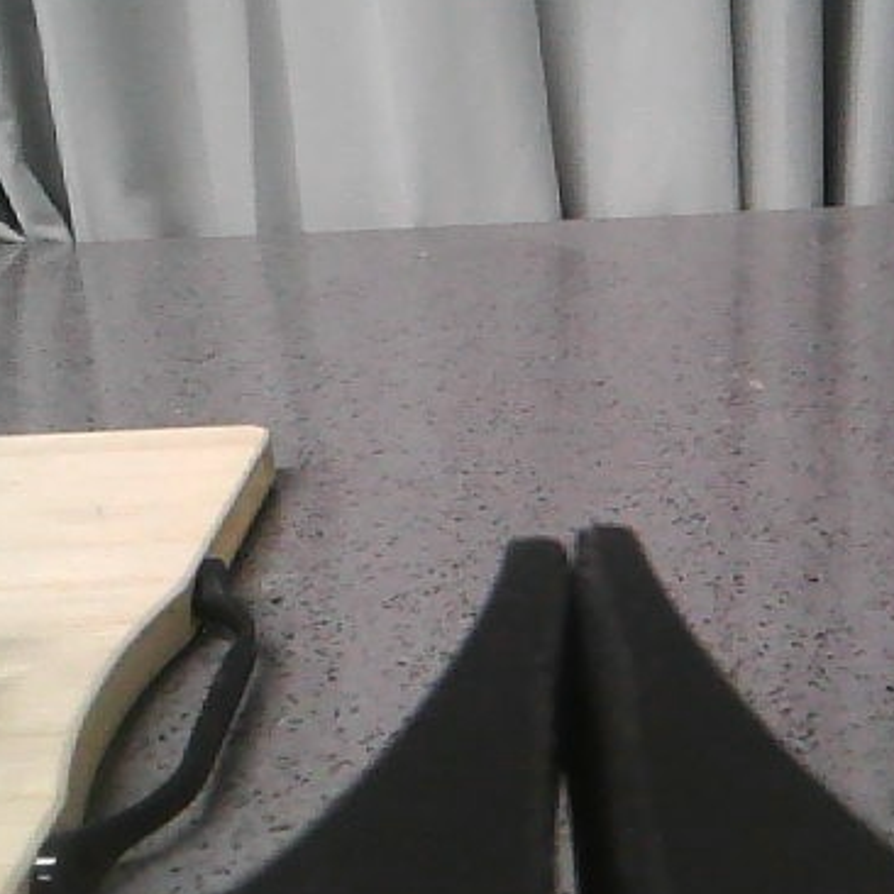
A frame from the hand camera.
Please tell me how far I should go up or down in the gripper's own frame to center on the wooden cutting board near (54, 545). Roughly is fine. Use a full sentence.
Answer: For the arm to point straight at the wooden cutting board near (54, 545), its up/down shift in the gripper's own frame is 11 cm down.
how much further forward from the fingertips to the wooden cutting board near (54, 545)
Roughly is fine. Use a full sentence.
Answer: The forward distance from the fingertips along the tool axis to the wooden cutting board is 19 cm.
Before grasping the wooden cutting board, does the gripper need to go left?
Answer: yes
